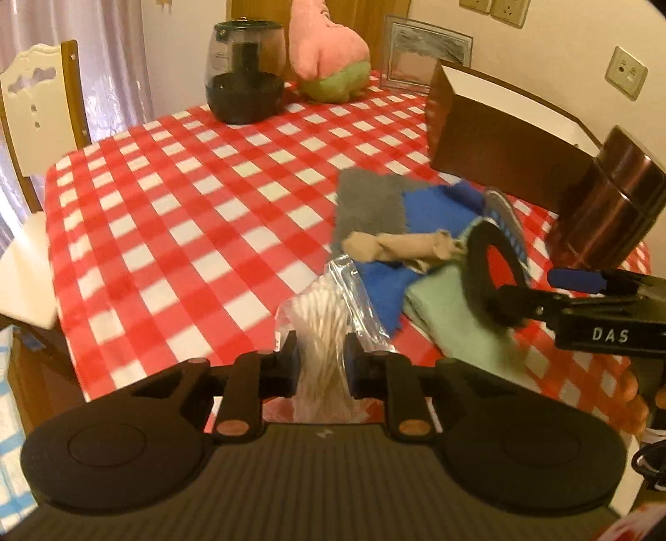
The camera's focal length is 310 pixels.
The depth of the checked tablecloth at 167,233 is 28 cm.
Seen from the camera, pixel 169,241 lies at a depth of 27 cm.
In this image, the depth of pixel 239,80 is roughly 39 cm.
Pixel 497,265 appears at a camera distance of 23 cm.
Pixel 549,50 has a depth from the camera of 41 cm.
